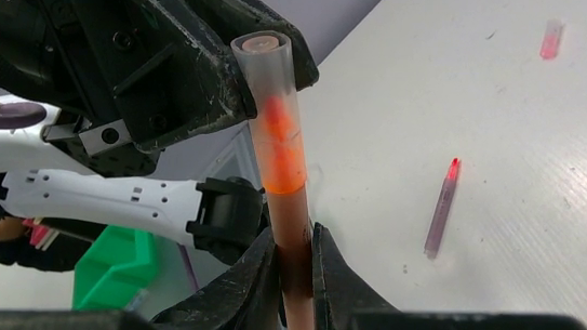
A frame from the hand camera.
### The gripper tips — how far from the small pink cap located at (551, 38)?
~408 millimeters

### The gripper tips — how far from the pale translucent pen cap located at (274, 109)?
~64 millimeters

